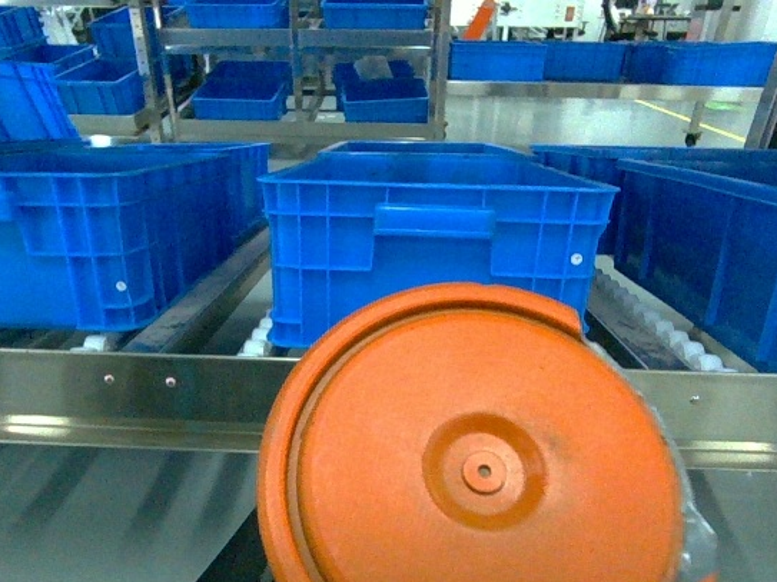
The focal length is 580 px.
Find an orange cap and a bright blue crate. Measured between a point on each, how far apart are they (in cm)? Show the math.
Orange cap: pixel (471, 499), depth ≈ 6.4 cm
Bright blue crate: pixel (724, 253), depth ≈ 59.6 cm
Difference across the image ≈ 38.3 cm
Depth difference = 59.6 - 6.4 = 53.2 cm
Distance = sqrt(difference across the image^2 + depth difference^2) = sqrt(38.3^2 + 53.2^2) = 65.6 cm
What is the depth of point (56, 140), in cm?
120.2
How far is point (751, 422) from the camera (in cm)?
53.7
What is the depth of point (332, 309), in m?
0.55
